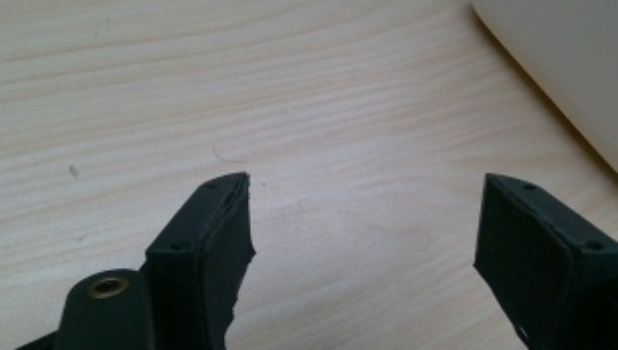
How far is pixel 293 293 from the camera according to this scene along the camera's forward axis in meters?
0.142

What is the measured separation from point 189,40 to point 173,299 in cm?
16.7

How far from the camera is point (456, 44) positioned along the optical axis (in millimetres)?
221

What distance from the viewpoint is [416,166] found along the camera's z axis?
17.5cm

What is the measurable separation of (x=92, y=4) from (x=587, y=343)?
23.9 cm

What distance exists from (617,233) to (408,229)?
0.279 feet

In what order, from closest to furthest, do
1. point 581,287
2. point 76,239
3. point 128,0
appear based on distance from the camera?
point 581,287, point 76,239, point 128,0

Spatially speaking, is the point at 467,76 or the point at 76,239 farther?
the point at 467,76

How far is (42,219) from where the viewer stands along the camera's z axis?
150mm

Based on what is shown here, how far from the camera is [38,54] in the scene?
194 millimetres

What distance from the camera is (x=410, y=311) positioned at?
141mm

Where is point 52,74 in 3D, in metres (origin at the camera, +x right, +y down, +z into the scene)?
(-0.108, -0.042, 0.188)

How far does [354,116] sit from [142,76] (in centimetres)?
9.4

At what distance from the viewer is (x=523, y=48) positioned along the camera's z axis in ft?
0.645

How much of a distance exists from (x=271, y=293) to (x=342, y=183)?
5.1cm

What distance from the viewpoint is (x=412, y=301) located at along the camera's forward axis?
143 mm

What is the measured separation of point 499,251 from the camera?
0.269 ft

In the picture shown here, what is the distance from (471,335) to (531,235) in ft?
0.266

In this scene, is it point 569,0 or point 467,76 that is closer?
point 569,0

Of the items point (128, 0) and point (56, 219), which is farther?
point (128, 0)

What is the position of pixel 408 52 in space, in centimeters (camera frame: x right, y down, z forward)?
(5.0, -6.1, 21.4)

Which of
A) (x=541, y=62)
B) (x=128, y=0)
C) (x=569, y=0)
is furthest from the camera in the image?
(x=128, y=0)

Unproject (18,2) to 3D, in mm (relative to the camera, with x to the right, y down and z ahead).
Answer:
(-138, -82, 212)
